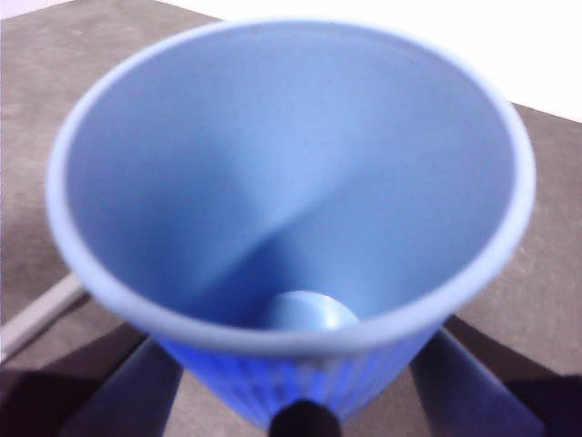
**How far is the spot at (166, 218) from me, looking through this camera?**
0.099 m

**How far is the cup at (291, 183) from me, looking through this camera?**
0.121 m

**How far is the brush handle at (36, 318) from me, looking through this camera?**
0.303 m

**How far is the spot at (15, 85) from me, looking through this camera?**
0.547 m

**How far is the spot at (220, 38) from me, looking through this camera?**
0.091 m

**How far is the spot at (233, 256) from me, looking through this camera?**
0.130 m

